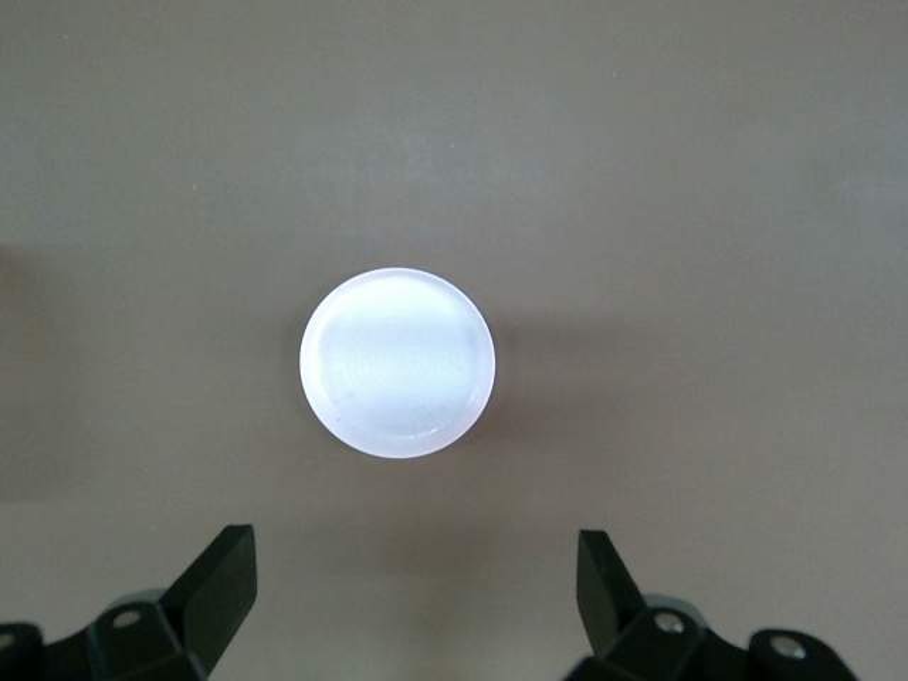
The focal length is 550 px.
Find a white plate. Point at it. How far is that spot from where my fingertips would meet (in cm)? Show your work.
Where the fingertips would meet: pixel (421, 542), depth: about 16.4 cm
White plate: pixel (395, 351), depth: about 53.9 cm
Forward = object depth - fingertip depth = 53.9 - 16.4 = 37.5 cm
Right of the fingertips: about -5.0 cm
Down from the fingertips: about -5.2 cm
Distance = sqrt(forward^2 + right^2 + down^2) = sqrt(37.5^2 + (-5.0)^2 + (-5.2)^2) = 38.2 cm
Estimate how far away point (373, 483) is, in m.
0.565
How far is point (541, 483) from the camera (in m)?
0.570
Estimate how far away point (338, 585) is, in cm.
58.5
